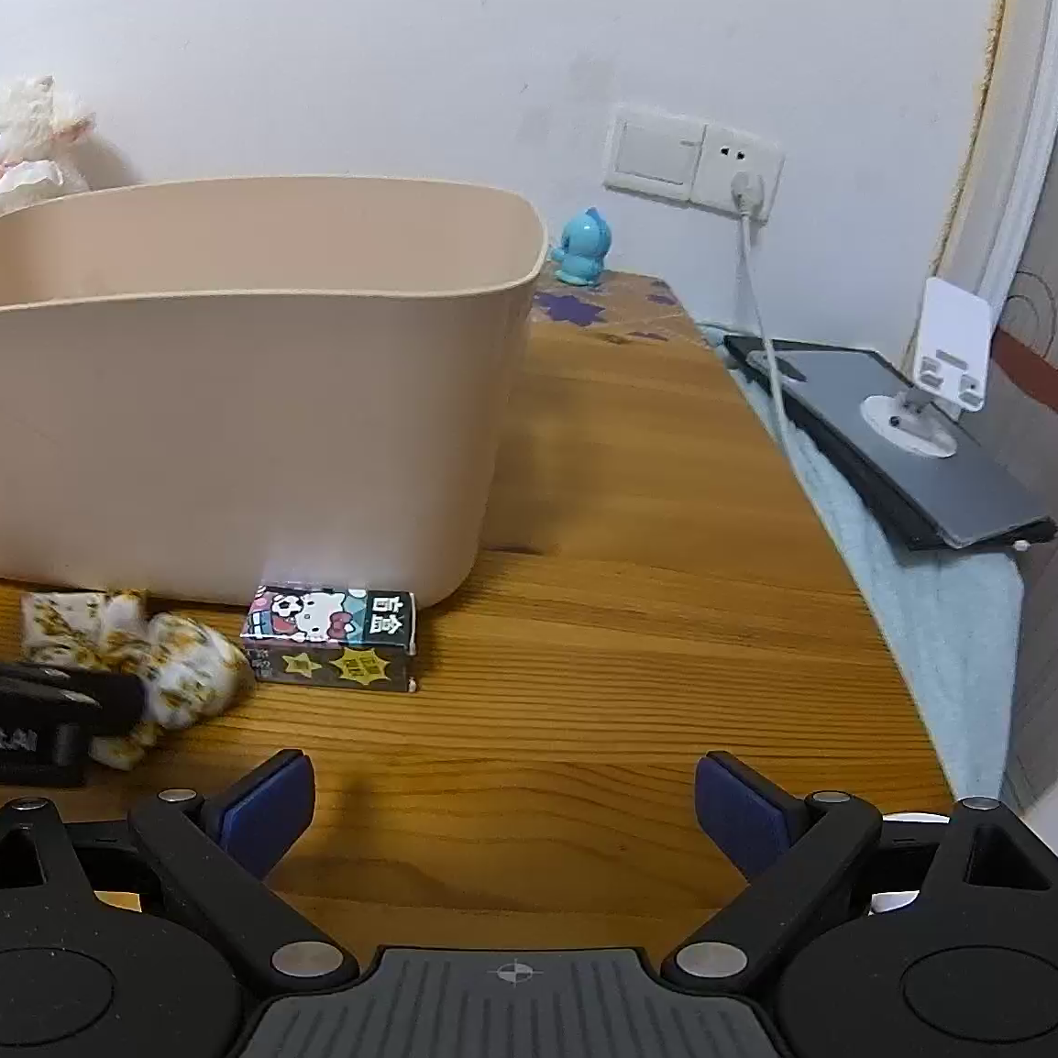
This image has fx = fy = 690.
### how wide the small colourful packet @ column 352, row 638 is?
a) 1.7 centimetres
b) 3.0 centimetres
b

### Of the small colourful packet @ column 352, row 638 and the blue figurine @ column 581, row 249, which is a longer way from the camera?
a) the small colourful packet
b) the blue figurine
b

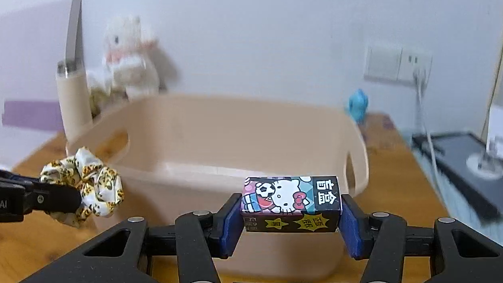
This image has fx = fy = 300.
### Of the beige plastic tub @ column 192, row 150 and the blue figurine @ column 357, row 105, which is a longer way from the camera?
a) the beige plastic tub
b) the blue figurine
b

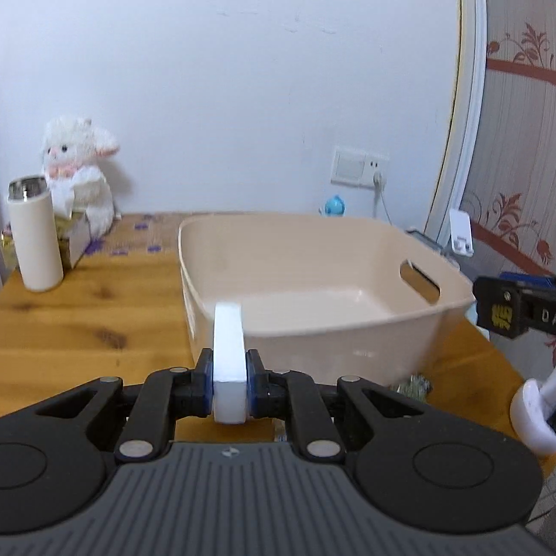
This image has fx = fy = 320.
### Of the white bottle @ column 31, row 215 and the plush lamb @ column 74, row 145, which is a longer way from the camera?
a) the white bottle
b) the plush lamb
b

